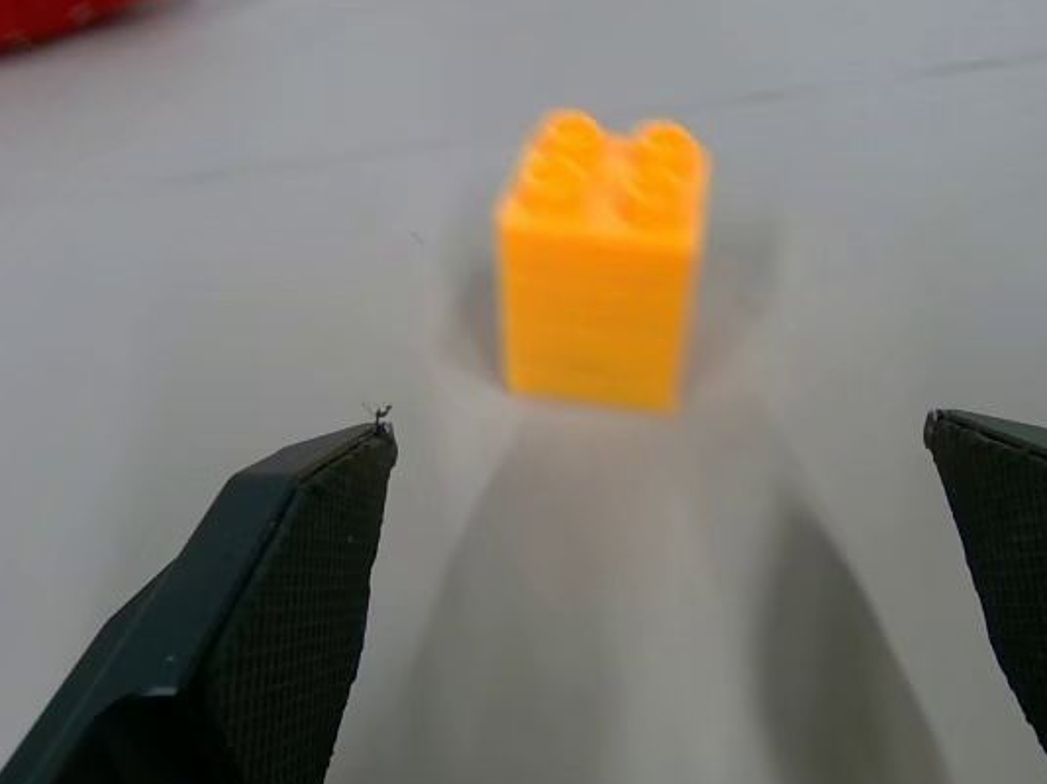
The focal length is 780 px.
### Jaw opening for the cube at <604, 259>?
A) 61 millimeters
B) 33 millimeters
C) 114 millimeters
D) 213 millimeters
B

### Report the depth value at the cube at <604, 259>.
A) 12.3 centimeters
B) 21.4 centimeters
A

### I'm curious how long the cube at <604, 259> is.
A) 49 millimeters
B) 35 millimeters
A

